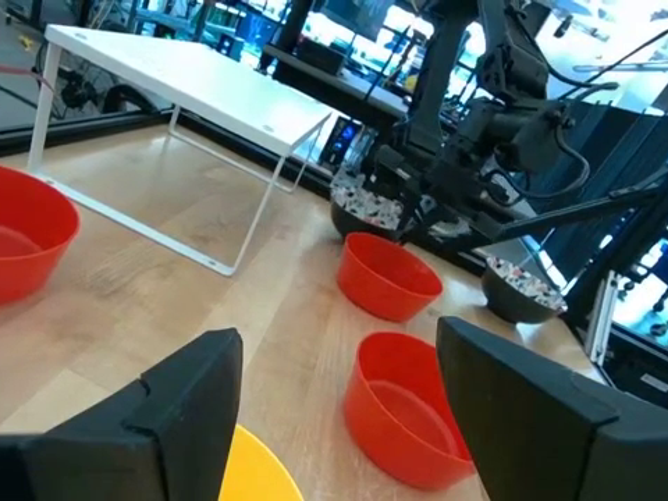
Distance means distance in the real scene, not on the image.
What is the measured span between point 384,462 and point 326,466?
0.04 meters

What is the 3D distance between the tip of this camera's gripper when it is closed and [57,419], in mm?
198

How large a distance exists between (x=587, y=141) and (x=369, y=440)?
2844 mm

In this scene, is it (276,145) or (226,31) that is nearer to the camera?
(276,145)

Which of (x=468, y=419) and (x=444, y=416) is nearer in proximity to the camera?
(x=468, y=419)

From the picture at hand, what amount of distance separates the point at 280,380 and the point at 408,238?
1.062 feet

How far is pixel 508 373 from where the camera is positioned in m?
0.08

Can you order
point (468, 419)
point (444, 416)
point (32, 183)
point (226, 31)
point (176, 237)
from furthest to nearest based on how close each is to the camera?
point (226, 31), point (176, 237), point (444, 416), point (32, 183), point (468, 419)

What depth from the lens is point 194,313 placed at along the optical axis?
34.8 cm

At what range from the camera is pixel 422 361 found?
1.229 feet

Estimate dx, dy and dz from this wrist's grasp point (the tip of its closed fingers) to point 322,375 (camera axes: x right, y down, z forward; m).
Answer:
(-0.010, 0.079, 0.249)

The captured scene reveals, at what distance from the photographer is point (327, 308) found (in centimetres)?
44.9

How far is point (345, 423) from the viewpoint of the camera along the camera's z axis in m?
0.32

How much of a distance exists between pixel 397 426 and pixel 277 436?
0.08m

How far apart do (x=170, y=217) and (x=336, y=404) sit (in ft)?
0.85

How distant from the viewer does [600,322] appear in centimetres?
71.1

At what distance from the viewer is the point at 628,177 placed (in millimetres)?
2245

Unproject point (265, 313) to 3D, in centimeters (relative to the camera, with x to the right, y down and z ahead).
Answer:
(-6.1, 5.6, 39.2)

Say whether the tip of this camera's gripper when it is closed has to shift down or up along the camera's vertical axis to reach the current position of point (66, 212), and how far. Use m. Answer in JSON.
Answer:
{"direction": "up", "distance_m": 0.048}

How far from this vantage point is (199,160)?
0.64 metres

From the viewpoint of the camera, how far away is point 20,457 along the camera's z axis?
3.3 cm

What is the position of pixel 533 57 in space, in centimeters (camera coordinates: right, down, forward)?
(23.1, -22.5, 54.7)

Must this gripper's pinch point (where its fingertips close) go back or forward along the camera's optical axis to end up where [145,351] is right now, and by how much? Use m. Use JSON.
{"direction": "forward", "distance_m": 0.181}

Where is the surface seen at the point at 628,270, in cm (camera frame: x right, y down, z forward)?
(45.7, 3.2, 74.0)

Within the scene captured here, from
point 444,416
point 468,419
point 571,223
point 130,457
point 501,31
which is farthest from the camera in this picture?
point 571,223

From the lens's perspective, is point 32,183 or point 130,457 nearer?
point 130,457

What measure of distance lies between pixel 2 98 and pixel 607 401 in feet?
10.23
